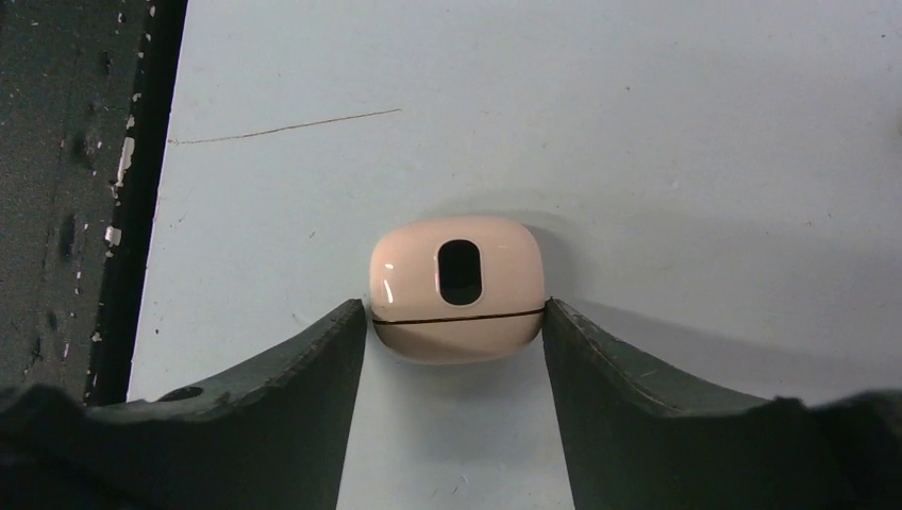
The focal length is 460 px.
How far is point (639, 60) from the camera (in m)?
0.159
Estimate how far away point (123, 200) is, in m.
0.146
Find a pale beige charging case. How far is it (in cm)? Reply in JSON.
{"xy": [455, 266], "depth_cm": 13.4}
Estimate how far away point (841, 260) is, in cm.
16.7
